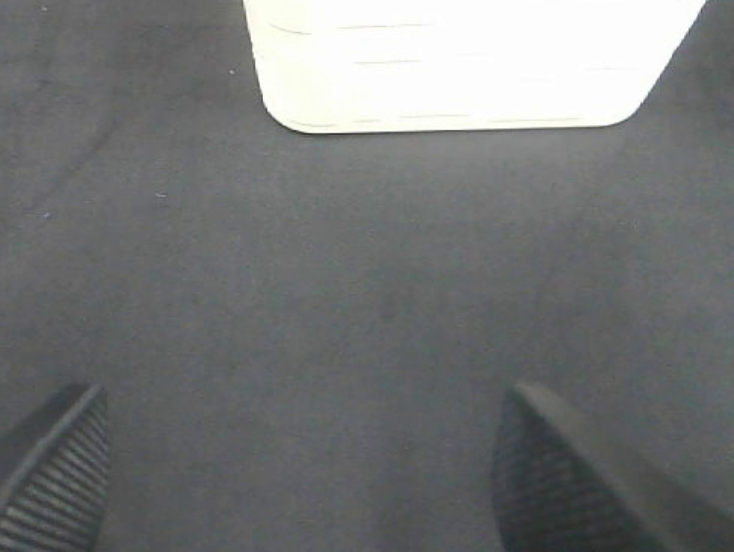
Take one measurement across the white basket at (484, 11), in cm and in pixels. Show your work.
Physical size: about 21.2 cm
Edge pixels: (246, 19), (695, 19)
Apparent size = 695 - 246 = 449 px
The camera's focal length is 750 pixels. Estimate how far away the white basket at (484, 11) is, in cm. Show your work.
Distance = focal length * physical size / apparent size = 750 * 21.2 / 449 = 35.4 cm
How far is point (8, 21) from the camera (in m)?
0.481
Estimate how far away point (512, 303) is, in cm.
36.6
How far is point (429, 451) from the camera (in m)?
0.328
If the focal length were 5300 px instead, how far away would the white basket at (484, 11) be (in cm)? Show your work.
Distance = focal length * physical size / apparent size = 5300 * 21.2 / 449 = 250.2 cm
